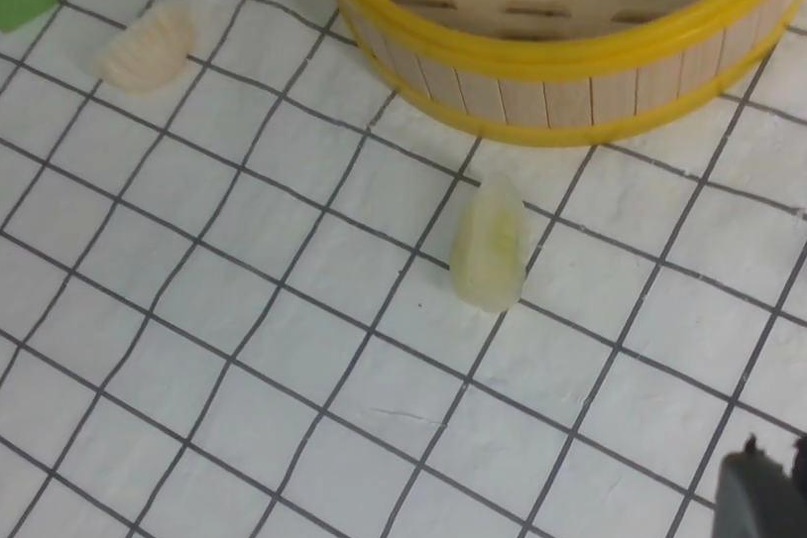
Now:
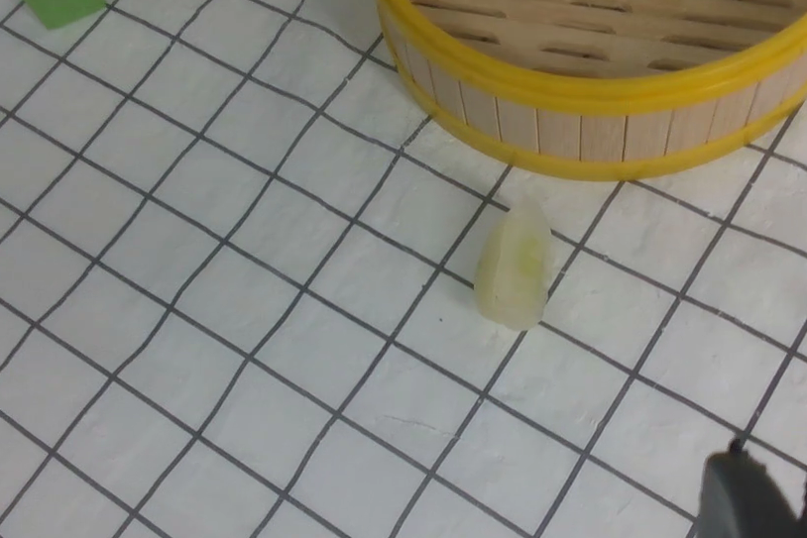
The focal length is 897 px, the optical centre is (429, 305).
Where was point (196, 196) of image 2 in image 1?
[166, 196]
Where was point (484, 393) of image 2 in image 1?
[468, 378]
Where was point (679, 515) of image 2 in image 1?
[670, 489]
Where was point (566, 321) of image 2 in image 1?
[546, 297]
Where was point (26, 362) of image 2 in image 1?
[17, 383]
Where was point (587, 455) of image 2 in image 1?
[575, 434]
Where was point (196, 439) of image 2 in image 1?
[186, 447]
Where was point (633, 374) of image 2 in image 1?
[616, 346]
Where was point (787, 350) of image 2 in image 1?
[771, 310]
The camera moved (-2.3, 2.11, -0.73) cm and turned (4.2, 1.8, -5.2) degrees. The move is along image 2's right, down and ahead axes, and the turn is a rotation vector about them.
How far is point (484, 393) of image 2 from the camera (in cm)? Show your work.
Match in image 1: (468, 378)
Lens distortion: small
With the camera's turn undone = (468, 378) rotated by (-4.2, -1.8, 5.2) degrees = (430, 447)
Shift in x = 430 - 484 = -54 px
Pixels from centre = 430 - 429 = 1 px
Depth = (focal length * move right - pixels from centre * move ahead) / shift = (897 * (-2.3) - 1 * (-0.73)) / (-54) = (-2063.1 - (-0.73)) / (-54) = -2062.37 / (-54) = 38.2 cm
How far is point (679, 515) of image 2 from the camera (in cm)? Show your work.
Match in image 1: (670, 489)
Lens distortion: small
With the camera's turn undone = (670, 489) rotated by (-4.2, -1.8, 5.2) degrees = (623, 577)
Shift in y = 577 - 515 = 62 px
Pixels from centre = 577 - 305 = 272 px
Depth = (focal length * move down - pixels from centre * move ahead) / shift = (897 * 2.11 - 272 * (-0.73)) / 62 = (1892.67 - (-198.56)) / 62 = 2091.23 / 62 = 33.7 cm
